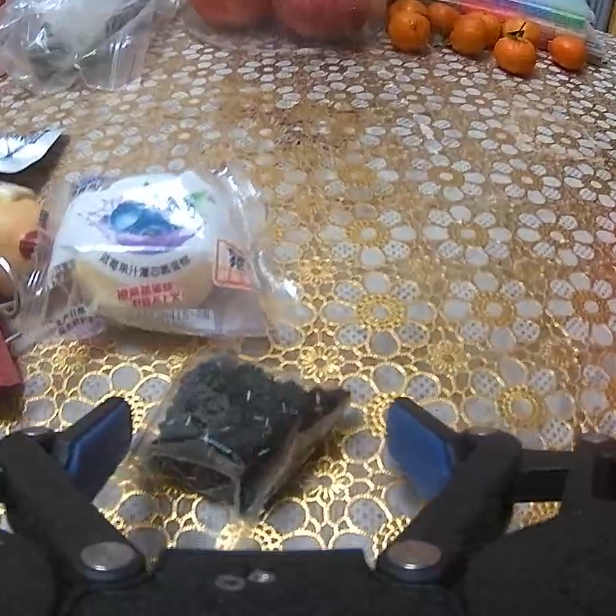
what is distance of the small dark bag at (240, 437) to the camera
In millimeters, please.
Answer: 143 mm
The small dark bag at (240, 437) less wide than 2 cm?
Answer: no
